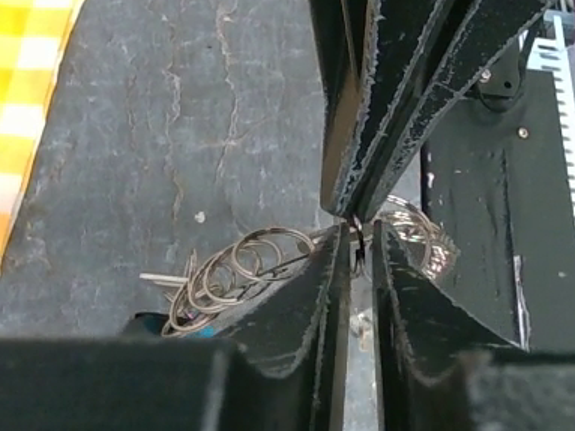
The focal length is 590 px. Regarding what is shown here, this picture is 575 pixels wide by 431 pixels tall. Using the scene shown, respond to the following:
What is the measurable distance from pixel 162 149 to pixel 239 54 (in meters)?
0.092

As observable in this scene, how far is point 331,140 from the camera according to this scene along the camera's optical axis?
151 mm

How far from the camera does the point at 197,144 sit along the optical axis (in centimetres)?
40.9

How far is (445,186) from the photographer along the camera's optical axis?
1.361 feet

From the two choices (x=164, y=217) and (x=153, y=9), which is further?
(x=153, y=9)

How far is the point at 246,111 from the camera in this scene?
16.53 inches

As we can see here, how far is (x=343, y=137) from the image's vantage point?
0.453 ft

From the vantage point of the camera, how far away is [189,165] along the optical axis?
0.404 metres

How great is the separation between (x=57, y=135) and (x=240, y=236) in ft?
0.449

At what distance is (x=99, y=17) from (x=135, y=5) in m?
0.027

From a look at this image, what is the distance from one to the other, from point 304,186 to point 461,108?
13.8 centimetres

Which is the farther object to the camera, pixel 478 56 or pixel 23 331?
pixel 23 331

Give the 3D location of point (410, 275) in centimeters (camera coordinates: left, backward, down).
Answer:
(-2.3, -10.7, 1.1)

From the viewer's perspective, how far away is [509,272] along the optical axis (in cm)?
39.8

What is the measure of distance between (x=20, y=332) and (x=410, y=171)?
10.39 inches

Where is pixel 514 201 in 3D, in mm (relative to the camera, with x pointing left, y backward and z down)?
(-166, -415, -9)

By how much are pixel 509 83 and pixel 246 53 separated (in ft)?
0.672

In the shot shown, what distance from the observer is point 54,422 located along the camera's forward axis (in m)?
0.034

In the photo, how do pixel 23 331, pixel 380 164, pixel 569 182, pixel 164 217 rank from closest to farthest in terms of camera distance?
pixel 380 164 < pixel 23 331 < pixel 164 217 < pixel 569 182

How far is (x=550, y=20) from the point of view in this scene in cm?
47.3

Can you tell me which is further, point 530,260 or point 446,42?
point 530,260

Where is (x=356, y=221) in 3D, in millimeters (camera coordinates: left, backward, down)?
(-18, -151, 1)

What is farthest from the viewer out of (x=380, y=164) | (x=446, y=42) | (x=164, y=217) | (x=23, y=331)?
(x=164, y=217)
